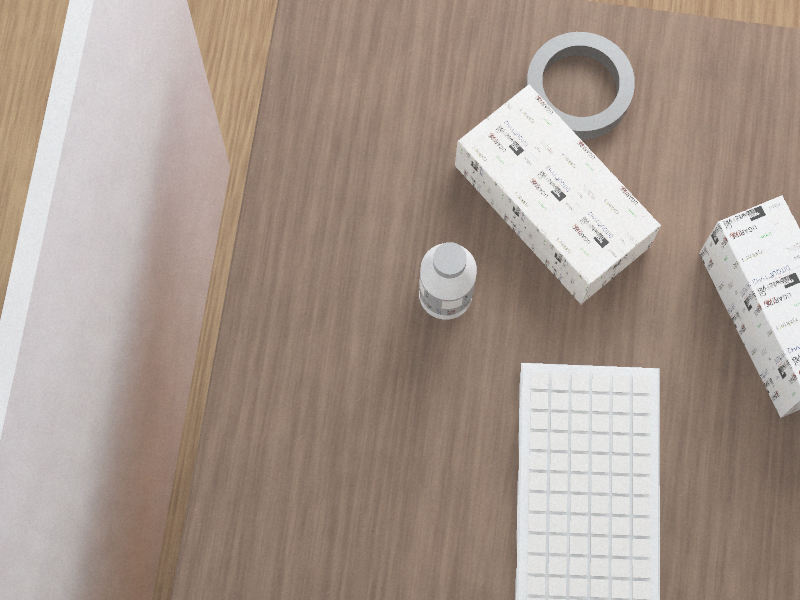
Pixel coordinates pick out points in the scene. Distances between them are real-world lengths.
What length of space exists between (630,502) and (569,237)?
25.0 centimetres

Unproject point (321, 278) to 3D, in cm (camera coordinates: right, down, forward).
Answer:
(-7.5, -2.1, 159.4)

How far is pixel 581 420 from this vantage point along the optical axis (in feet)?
5.05

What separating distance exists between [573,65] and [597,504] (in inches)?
17.44

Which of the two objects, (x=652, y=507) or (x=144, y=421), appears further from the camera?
(x=144, y=421)

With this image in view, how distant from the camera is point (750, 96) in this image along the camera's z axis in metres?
1.65

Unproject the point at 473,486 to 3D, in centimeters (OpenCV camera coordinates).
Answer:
(6.8, 17.3, 153.9)

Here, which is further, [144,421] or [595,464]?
[144,421]

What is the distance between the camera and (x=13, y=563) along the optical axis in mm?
1402

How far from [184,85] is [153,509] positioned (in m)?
0.55

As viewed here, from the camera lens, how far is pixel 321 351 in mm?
1574

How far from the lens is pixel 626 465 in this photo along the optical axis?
1528 millimetres

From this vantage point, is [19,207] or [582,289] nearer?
[582,289]

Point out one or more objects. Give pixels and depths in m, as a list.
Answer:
- box [555, 194]: 1.548 m

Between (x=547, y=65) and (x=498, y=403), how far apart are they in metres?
0.34

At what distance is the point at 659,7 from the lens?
2.41 metres

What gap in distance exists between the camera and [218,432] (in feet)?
5.09

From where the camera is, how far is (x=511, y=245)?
1.60 meters
